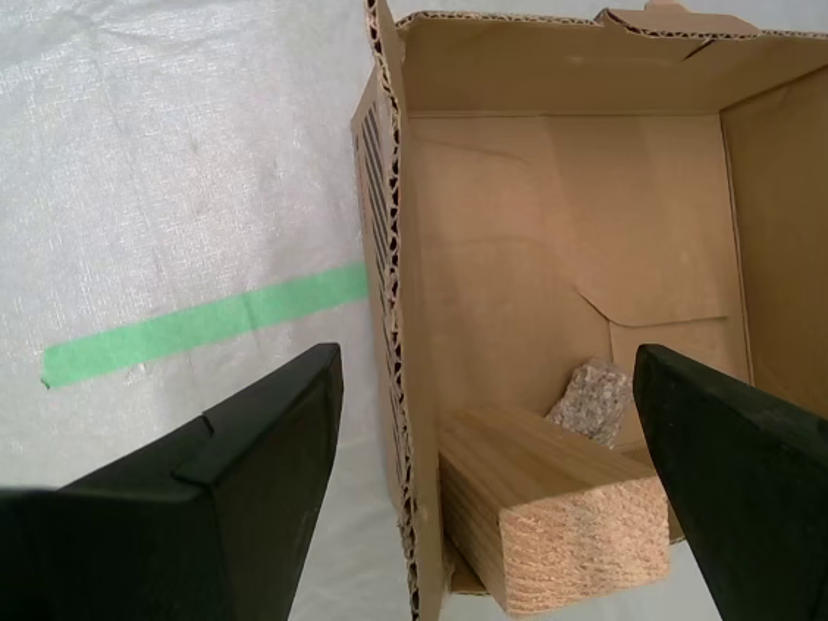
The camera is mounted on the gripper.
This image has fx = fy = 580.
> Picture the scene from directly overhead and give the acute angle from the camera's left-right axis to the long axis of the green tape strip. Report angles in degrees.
17
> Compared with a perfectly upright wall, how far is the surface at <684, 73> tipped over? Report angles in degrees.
1
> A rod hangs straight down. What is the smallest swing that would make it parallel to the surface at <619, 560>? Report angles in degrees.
85
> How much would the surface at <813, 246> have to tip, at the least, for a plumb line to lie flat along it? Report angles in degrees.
4
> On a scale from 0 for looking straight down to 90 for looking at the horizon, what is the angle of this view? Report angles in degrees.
13
